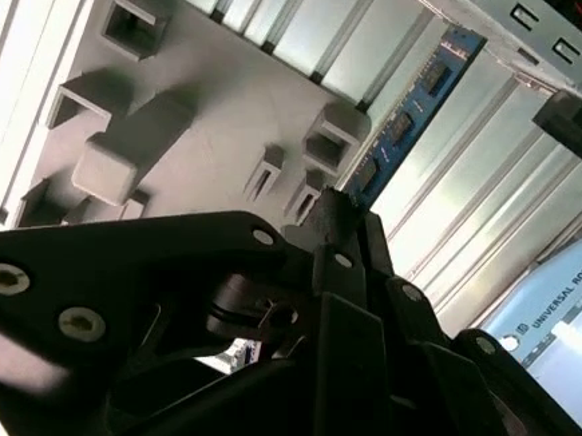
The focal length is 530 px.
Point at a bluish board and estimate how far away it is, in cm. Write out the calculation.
Location: (424, 104)
Opposite edges: (358, 199), (469, 31)
Span in the image = √((469 − 358)² + (199 − 31)²) = 201 px
Actual span ≈ 5.7 cm
Distance = focal length × actual span / span in the image = 530 × 5.7 / 201 = 15.0 cm
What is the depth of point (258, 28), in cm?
36.2
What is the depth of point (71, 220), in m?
0.405
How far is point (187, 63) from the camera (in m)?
0.370
